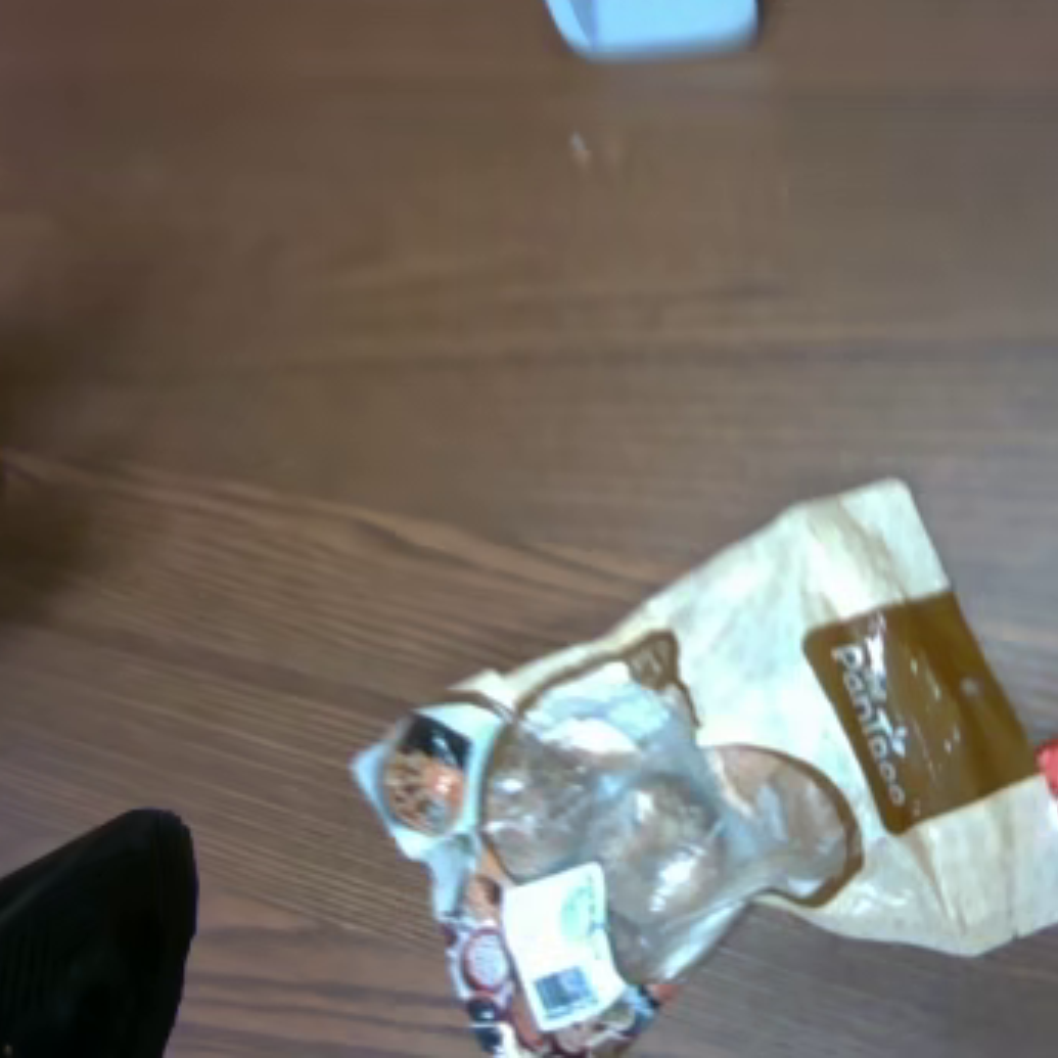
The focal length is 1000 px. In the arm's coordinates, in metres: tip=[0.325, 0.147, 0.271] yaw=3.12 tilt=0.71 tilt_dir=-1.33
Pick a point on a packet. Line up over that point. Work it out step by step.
Packet: at (768, 749)
Where the gripper would land: (842, 791)
Error right in the picture ~ -0.024 m
Error up in the picture ~ 0.012 m
Picture right, in the arm's axes = (cos(yaw), sin(yaw)) = (cos(3.12), sin(3.12)) = (-1.000, 0.022)
Picture up, in the arm's axes = (-sin(yaw), cos(yaw)) = (-0.022, -1.000)
Move = error right * picture right + error up * picture up = -0.024 * (-1.000, 0.022) + 0.012 * (-0.022, -1.000) = (0.024, -0.013) m
Goal = tip + move = (0.325, 0.147) + (0.024, -0.013) = (0.349, 0.134) m
Distance to move = sqrt(0.024**2 + (-0.013)**2) = 0.027 m
Lined up before the move (within 0.02 m)? 0.027 >= 0.02, so no
